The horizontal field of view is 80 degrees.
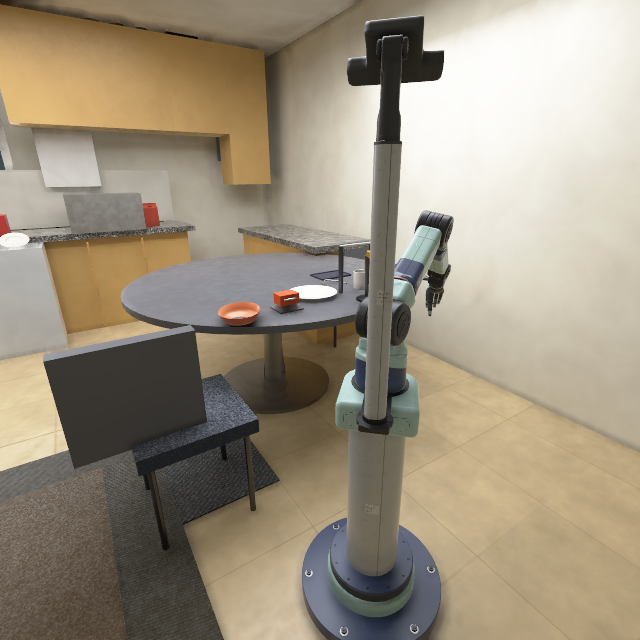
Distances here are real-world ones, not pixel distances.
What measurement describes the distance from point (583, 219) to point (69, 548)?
9.081ft

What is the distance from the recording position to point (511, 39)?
2097mm

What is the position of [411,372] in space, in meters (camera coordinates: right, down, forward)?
(0.675, 0.387, 2.802)

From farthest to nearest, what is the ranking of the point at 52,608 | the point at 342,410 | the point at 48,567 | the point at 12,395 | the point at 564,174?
the point at 12,395 → the point at 564,174 → the point at 48,567 → the point at 52,608 → the point at 342,410

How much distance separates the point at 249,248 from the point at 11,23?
2.511 meters

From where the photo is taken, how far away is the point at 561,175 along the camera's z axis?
2020 mm

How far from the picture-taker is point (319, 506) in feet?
5.447

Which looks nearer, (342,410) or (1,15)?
(342,410)

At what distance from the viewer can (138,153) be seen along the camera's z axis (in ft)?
13.343

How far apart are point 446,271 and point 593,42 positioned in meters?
1.405

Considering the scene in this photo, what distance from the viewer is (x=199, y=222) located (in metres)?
4.612

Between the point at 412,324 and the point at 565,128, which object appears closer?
the point at 565,128

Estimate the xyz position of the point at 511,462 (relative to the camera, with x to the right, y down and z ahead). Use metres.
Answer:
(0.961, 0.715, 1.906)

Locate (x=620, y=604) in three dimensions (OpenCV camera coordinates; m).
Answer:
(1.003, 0.950, 1.268)

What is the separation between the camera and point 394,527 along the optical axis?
1.182 meters

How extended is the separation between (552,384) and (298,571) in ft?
5.920

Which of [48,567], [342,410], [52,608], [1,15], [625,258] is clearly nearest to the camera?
[342,410]

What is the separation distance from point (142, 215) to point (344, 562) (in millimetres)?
3355

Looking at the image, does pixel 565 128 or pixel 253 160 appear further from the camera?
pixel 253 160

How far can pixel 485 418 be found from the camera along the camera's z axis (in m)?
2.257

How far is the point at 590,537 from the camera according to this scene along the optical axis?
4.937 ft

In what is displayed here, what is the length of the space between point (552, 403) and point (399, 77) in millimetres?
2278

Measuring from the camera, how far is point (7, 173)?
3415 mm
